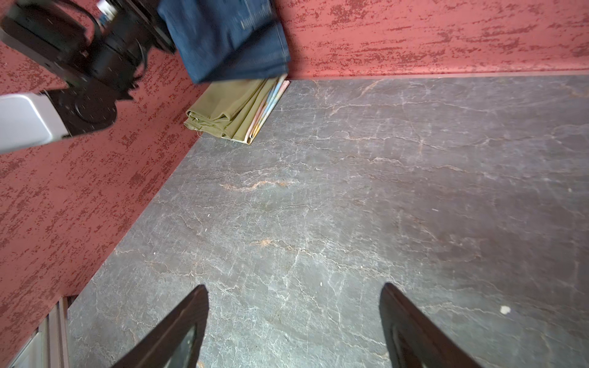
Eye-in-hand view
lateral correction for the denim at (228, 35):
Left
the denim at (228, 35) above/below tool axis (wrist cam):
14 cm up
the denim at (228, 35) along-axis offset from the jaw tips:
39 cm
